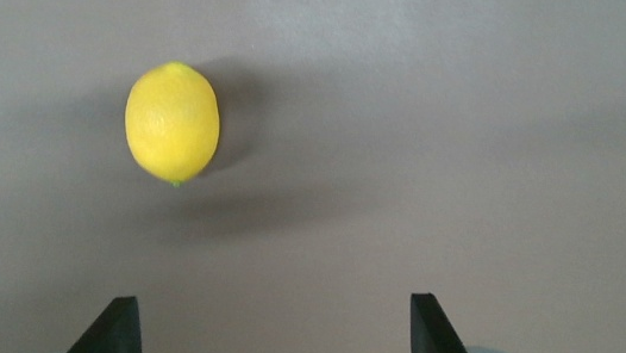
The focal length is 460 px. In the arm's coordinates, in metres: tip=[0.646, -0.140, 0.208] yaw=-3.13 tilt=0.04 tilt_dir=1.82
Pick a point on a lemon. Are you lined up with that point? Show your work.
Lemon: at (173, 110)
Spot straight below the gripper: (287, 166)
Error right in the image ~ -0.074 m
Error up in the image ~ 0.053 m
Image right, in the arm's axes = (cos(yaw), sin(yaw)) = (cos(-3.13), sin(-3.13)) = (-1.000, -0.012)
Image up, in the arm's axes = (-sin(yaw), cos(yaw)) = (0.012, -1.000)
Move = error right * image right + error up * image up = -0.074 * (-1.000, -0.012) + 0.053 * (0.012, -1.000) = (0.075, -0.052) m
Target = tip + move = (0.646, -0.140) + (0.075, -0.052) = (0.721, -0.192) m
Distance to move = sqrt(0.075**2 + (-0.052)**2) = 0.091 m
Lined up (within 0.02 m)? 0.091 >= 0.02, so no
